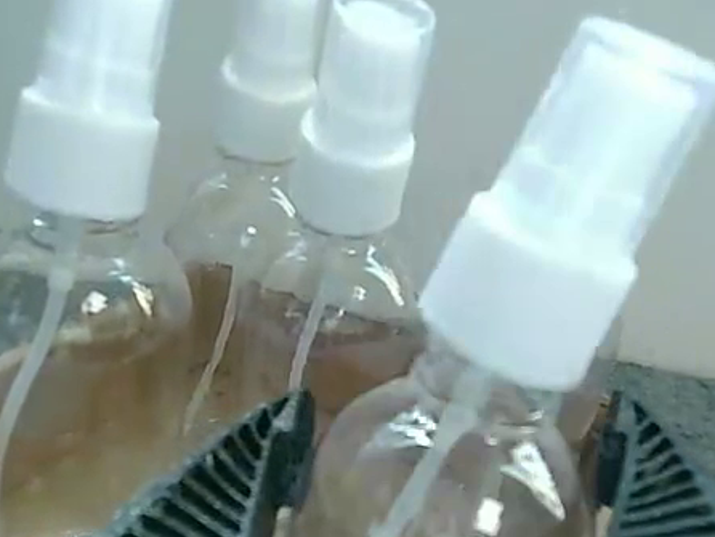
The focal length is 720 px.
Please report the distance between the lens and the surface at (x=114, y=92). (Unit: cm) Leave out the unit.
11.9
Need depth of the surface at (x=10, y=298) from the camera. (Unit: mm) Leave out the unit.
132
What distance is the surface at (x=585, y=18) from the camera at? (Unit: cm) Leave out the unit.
27.2
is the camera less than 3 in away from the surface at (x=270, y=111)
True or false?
false
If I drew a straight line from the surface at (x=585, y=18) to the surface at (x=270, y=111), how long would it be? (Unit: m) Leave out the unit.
0.164
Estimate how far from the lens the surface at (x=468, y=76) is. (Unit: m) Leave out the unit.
0.289
